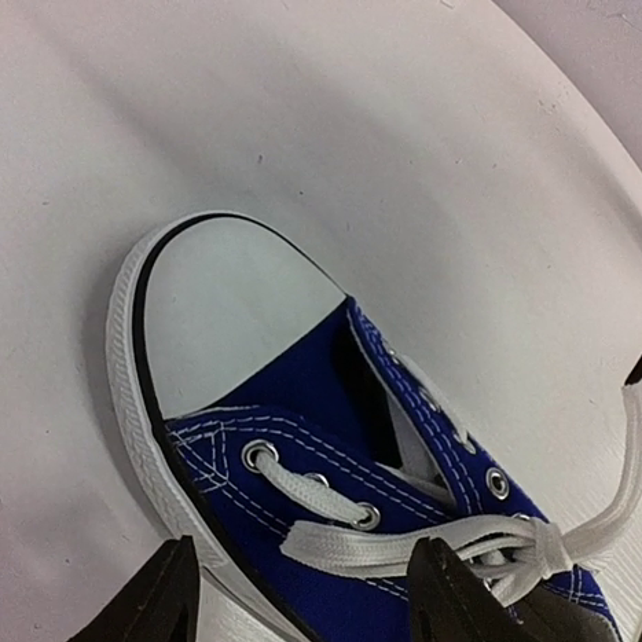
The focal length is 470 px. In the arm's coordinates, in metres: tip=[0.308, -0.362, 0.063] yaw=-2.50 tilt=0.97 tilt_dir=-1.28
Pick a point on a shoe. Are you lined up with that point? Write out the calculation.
Shoe: at (289, 440)
Going straight down, the gripper lands at: (268, 551)
Offset right in the picture ≈ 0.001 m
Offset up in the picture ≈ 0.030 m
Picture right, in the arm's axes = (cos(yaw), sin(yaw)) = (cos(-2.50), sin(-2.50)) = (-0.801, -0.598)
Picture up, in the arm's axes = (-sin(yaw), cos(yaw)) = (0.598, -0.801)
Move = offset right * picture right + offset up * picture up = 0.001 * (-0.801, -0.598) + 0.030 * (0.598, -0.801) = (0.017, -0.025) m
Target = tip + move = (0.308, -0.362) + (0.017, -0.025) = (0.325, -0.387) m
Distance to move = sqrt(0.017^2 + (-0.025)^2) = 0.030 m
Lined up (within 0.02 m)? 0.030 >= 0.02, so no
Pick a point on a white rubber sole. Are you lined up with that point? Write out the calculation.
White rubber sole: at (171, 501)
Going straight down, the gripper lands at: (268, 551)
Offset right in the picture ≈ -0.025 m
Offset up in the picture ≈ 0.013 m
Picture right, in the arm's axes = (cos(yaw), sin(yaw)) = (cos(-2.50), sin(-2.50)) = (-0.801, -0.598)
Picture up, in the arm's axes = (-sin(yaw), cos(yaw)) = (0.598, -0.801)
Move = offset right * picture right + offset up * picture up = -0.025 * (-0.801, -0.598) + 0.013 * (0.598, -0.801) = (0.028, 0.005) m
Target = tip + move = (0.308, -0.362) + (0.028, 0.005) = (0.336, -0.357) m
Distance to move = sqrt(0.028^2 + 0.005^2) = 0.028 m
Lined up (within 0.02 m)? 0.028 >= 0.02, so no
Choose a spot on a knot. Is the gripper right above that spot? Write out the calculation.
Knot: at (551, 556)
Going straight down, the gripper lands at: (268, 551)
Offset right in the picture ≈ 0.064 m
Offset up in the picture ≈ -0.006 m
Picture right, in the arm's axes = (cos(yaw), sin(yaw)) = (cos(-2.50), sin(-2.50)) = (-0.801, -0.598)
Picture up, in the arm's axes = (-sin(yaw), cos(yaw)) = (0.598, -0.801)
Move = offset right * picture right + offset up * picture up = 0.064 * (-0.801, -0.598) + (-0.006) * (0.598, -0.801) = (-0.055, -0.033) m
Target = tip + move = (0.308, -0.362) + (-0.055, -0.033) = (0.253, -0.395) m
Distance to move = sqrt((-0.055)^2 + (-0.033)^2) = 0.064 m
Lined up (within 0.02 m)? 0.064 >= 0.02, so no
